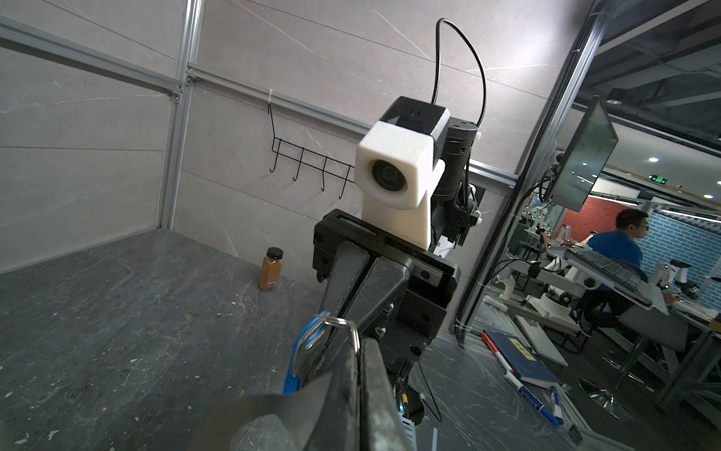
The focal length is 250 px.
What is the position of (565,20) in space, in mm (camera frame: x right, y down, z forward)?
(505, -443, 617)

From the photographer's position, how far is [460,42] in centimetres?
66.0

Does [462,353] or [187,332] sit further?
[462,353]

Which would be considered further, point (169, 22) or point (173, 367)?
point (169, 22)

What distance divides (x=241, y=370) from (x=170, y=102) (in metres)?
0.738

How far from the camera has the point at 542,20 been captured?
0.624 metres

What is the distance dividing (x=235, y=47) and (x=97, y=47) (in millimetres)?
305

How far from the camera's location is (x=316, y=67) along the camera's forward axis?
72.0 centimetres

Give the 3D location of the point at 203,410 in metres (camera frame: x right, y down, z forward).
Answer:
(-0.240, 0.282, 0.386)

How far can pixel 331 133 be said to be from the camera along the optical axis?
74.6 centimetres

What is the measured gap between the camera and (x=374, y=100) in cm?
71.5

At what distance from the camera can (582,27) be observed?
610mm

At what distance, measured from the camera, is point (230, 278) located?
69.0 cm

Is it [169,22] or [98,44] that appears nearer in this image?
[98,44]

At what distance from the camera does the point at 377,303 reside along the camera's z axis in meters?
0.135

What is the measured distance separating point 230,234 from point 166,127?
35.6 centimetres

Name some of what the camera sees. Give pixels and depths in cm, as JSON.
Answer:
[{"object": "monitor", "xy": [585, 156], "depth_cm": 56.7}]

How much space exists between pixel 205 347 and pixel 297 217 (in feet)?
1.360
